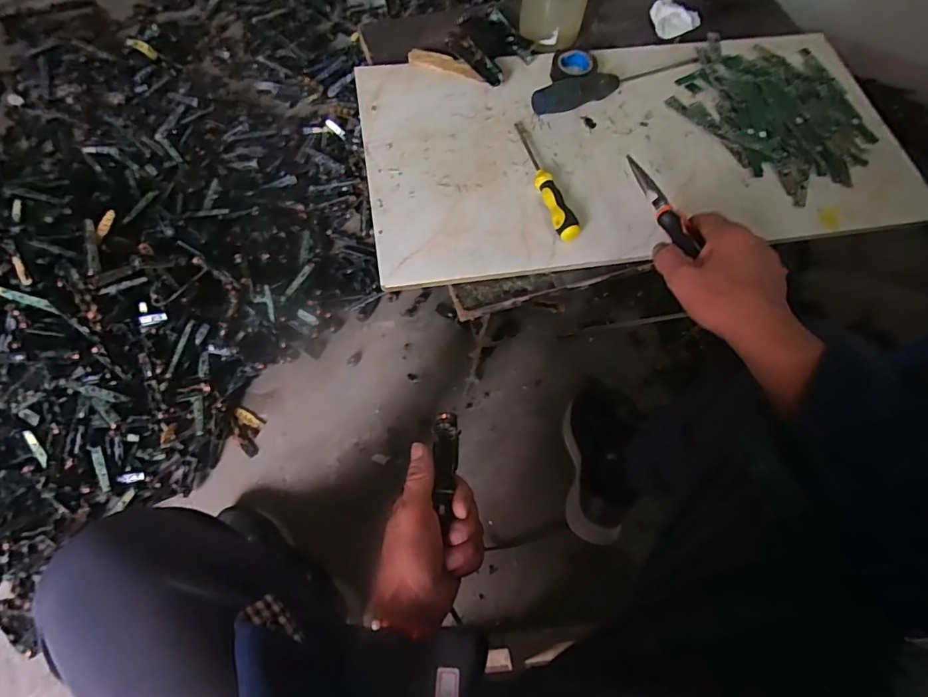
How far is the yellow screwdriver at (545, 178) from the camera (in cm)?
50.5
